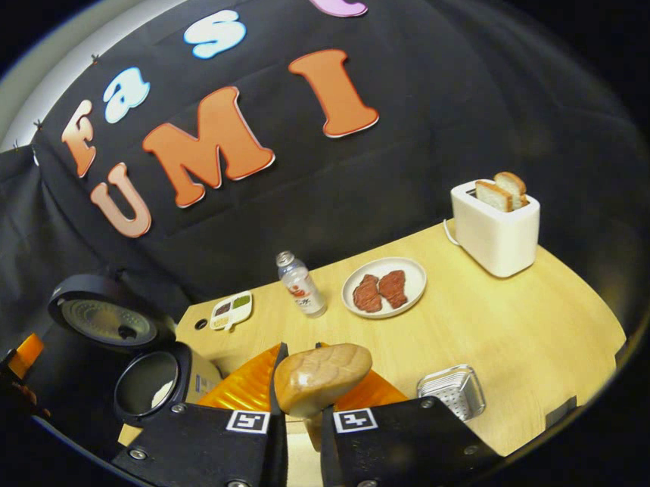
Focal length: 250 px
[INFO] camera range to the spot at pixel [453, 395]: 252 mm
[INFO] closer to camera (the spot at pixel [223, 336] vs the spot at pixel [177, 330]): the spot at pixel [223, 336]
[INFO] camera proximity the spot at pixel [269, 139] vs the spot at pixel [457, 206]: the spot at pixel [457, 206]
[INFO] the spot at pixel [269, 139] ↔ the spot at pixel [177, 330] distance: 844 mm
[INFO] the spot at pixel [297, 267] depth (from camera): 518 mm
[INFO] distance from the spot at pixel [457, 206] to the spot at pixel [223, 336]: 760 mm
